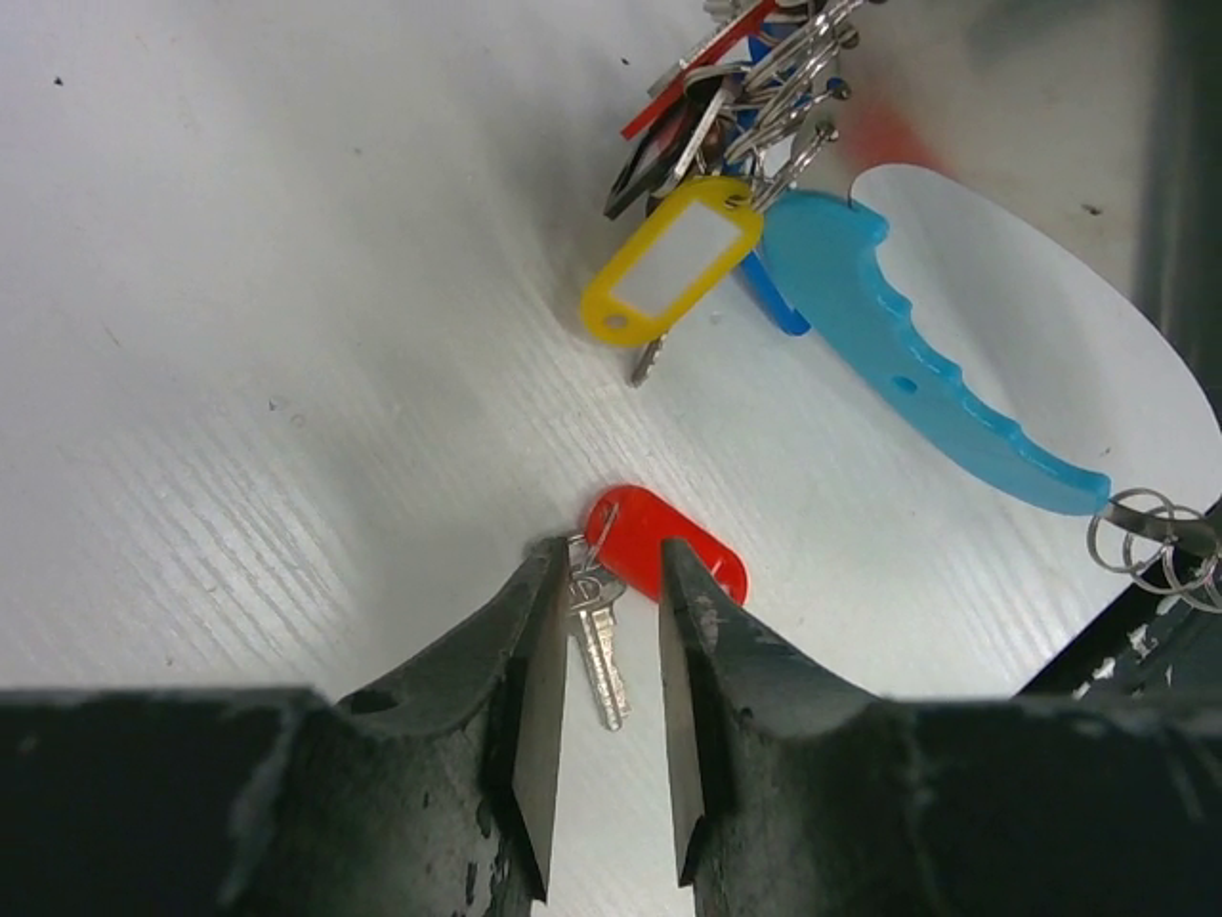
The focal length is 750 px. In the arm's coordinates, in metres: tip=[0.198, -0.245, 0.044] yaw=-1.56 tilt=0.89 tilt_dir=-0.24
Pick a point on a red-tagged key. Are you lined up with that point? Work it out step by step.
Red-tagged key: at (631, 524)
Going straight down, the gripper lands at: (573, 533)
Offset right in the picture ≈ 0.014 m
Offset up in the picture ≈ 0.002 m
Picture right, in the arm's axes = (cos(yaw), sin(yaw)) = (cos(-1.56), sin(-1.56)) = (0.011, -1.000)
Picture up, in the arm's axes = (-sin(yaw), cos(yaw)) = (1.000, 0.011)
Move = offset right × picture right + offset up × picture up = 0.014 × (0.011, -1.000) + 0.002 × (1.000, 0.011) = (0.002, -0.014) m
New position = tip + move = (0.198, -0.245) + (0.002, -0.014) = (0.200, -0.259) m
Distance to move = √(0.002² + (-0.014)²) = 0.014 m
Lined up (within 0.02 m)? 0.014 < 0.02, so yes
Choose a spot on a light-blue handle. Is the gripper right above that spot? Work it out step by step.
Light-blue handle: at (821, 243)
Going straight down, the gripper lands at: (573, 533)
Offset right in the picture ≈ 0.045 m
Offset up in the picture ≈ 0.063 m
Picture right, in the arm's axes = (cos(yaw), sin(yaw)) = (cos(-1.56), sin(-1.56)) = (0.011, -1.000)
Picture up, in the arm's axes = (-sin(yaw), cos(yaw)) = (1.000, 0.011)
Move = offset right × picture right + offset up × picture up = 0.045 × (0.011, -1.000) + 0.063 × (1.000, 0.011) = (0.063, -0.044) m
New position = tip + move = (0.198, -0.245) + (0.063, -0.044) = (0.261, -0.289) m
Distance to move = √(0.063² + (-0.044)²) = 0.077 m
Lined up (within 0.02 m)? 0.077 ≥ 0.02, so no
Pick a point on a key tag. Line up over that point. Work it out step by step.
Key tag: at (701, 230)
Going straight down, the gripper lands at: (573, 533)
Offset right in the picture ≈ 0.019 m
Offset up in the picture ≈ 0.065 m
Picture right, in the arm's axes = (cos(yaw), sin(yaw)) = (cos(-1.56), sin(-1.56)) = (0.011, -1.000)
Picture up, in the arm's axes = (-sin(yaw), cos(yaw)) = (1.000, 0.011)
Move = offset right × picture right + offset up × picture up = 0.019 × (0.011, -1.000) + 0.065 × (1.000, 0.011) = (0.065, -0.018) m
New position = tip + move = (0.198, -0.245) + (0.065, -0.018) = (0.263, -0.263) m
Distance to move = √(0.065² + (-0.018)²) = 0.067 m
Lined up already (within 0.02 m)? 0.067 ≥ 0.02, so no
